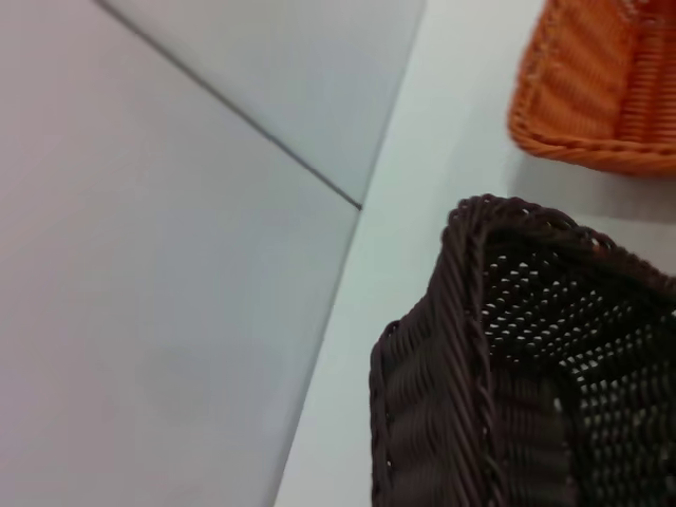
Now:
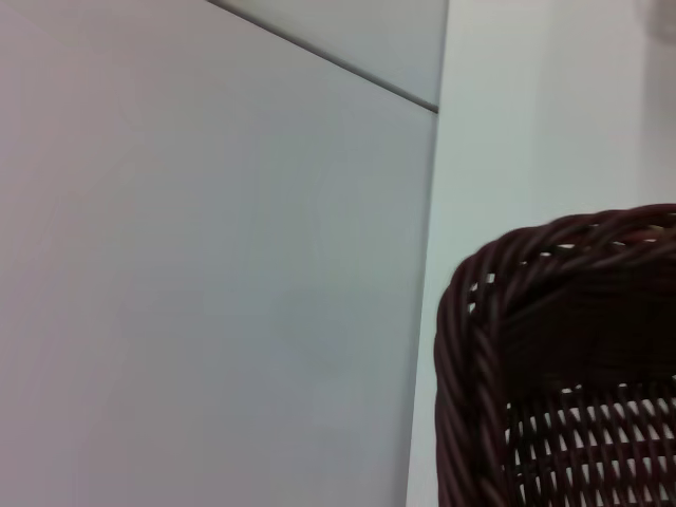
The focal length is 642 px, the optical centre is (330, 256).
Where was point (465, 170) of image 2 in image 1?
[373, 257]
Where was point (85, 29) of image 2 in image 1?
[137, 108]
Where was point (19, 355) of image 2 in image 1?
[41, 323]
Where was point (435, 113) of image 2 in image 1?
[359, 210]
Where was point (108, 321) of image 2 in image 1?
[103, 313]
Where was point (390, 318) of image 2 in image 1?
[297, 357]
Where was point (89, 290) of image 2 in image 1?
[96, 288]
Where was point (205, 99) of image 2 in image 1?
[203, 169]
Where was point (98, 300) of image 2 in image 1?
[101, 296]
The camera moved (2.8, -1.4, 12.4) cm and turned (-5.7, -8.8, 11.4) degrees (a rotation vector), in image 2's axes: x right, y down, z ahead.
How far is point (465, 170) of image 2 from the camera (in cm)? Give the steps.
Same point in image 1: (373, 257)
Lens distortion: small
Without the rotation = (373, 257) rotated by (5.7, 8.8, -11.4) degrees = (467, 174)
Parallax in y = 174 - 170 = 4 px, too small to triangulate
Depth by eye ≈ 41.8 cm
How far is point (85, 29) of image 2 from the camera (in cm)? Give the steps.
Same point in image 1: (137, 108)
Lens distortion: small
Without the rotation = (137, 108) rotated by (5.7, 8.8, -11.4) degrees = (206, 78)
Parallax in x = 206 - 85 = 121 px
Pixels from centre = 206 - 330 = -124 px
Depth = (focal length * move right - pixels from centre * move ahead) / parallax = (642 * 2.8 - (-124) * 12.4) / 121 = (1797.6 - (-1537.6)) / 121 = 3335.2 / 121 = 27.6 cm
